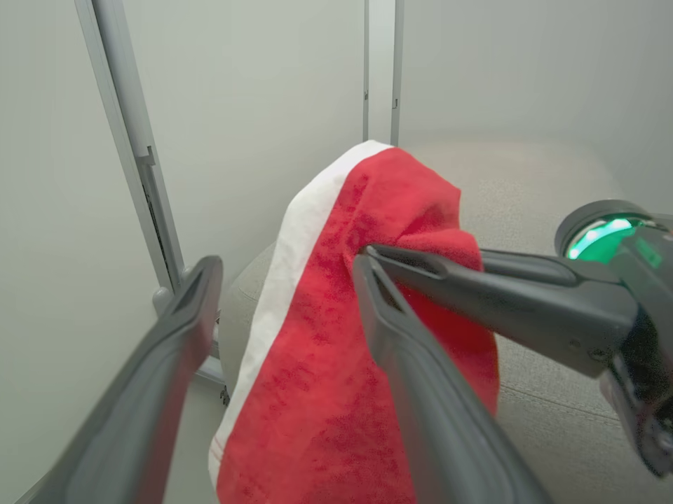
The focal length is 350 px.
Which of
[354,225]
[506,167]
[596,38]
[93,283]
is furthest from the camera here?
[596,38]

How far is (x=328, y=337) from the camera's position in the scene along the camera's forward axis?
0.397 feet

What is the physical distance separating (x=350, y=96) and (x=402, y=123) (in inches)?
12.04

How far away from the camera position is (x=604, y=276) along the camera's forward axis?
11.5 centimetres

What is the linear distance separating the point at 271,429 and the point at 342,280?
5.6 cm

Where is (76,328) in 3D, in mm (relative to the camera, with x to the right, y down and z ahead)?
(-404, 121, 491)

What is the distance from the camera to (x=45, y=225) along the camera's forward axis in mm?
428

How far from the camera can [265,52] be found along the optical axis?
2.653 ft

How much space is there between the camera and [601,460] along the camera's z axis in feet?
0.953

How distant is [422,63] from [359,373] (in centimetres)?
148.0

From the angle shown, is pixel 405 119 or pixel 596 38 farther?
pixel 405 119

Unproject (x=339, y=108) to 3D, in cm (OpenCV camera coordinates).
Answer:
(1.1, -52.3, 123.9)

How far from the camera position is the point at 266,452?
113 mm

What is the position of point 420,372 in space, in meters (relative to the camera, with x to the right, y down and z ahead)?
(0.015, 0.022, 0.066)

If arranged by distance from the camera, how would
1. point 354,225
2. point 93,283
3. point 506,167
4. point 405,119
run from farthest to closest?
point 405,119
point 506,167
point 93,283
point 354,225

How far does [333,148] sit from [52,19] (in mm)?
941

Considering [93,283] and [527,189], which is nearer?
[93,283]

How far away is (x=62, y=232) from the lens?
450 mm

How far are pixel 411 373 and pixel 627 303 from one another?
7.5 centimetres

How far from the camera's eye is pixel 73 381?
1.644 feet

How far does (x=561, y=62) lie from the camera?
1.123 metres

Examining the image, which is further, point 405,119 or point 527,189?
point 405,119

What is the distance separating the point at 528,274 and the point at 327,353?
71mm
